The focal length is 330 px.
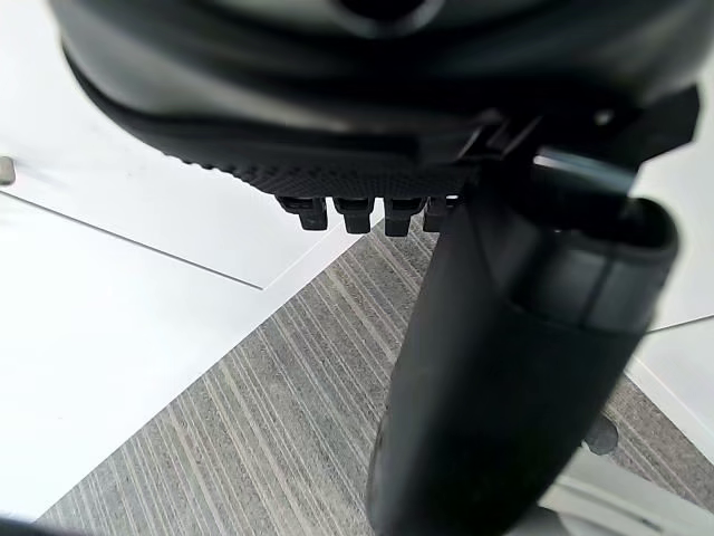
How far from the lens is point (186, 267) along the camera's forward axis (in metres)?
0.461

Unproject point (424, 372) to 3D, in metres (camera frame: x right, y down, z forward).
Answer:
(0.010, 0.018, 0.067)

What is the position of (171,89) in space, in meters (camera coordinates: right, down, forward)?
(-0.029, -0.028, 0.048)

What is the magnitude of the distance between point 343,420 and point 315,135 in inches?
25.23

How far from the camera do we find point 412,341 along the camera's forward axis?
0.073 metres

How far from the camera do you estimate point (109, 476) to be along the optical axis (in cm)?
76.3

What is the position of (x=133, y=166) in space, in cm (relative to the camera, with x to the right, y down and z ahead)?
(-22.3, -10.8, 31.0)

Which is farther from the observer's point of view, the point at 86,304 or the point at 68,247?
the point at 86,304

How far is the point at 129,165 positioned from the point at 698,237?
43.9 cm

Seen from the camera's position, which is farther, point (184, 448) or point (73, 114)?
point (184, 448)

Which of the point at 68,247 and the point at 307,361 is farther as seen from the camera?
the point at 307,361

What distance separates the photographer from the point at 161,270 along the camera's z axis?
43.8cm

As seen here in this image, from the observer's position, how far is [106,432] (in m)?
0.733

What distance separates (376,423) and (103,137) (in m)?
0.550

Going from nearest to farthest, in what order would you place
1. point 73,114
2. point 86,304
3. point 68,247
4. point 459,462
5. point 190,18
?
1. point 190,18
2. point 459,462
3. point 73,114
4. point 68,247
5. point 86,304

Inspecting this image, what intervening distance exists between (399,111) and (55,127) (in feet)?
1.095

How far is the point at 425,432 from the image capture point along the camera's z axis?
69 mm

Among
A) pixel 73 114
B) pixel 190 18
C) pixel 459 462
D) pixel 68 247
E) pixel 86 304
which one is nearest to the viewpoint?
pixel 190 18

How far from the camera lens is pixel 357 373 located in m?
0.635

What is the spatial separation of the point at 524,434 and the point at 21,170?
38.6 cm

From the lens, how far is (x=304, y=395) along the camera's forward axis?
2.162 feet

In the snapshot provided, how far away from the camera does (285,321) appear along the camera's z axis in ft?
2.314

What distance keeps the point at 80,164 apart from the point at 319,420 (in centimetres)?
53.0
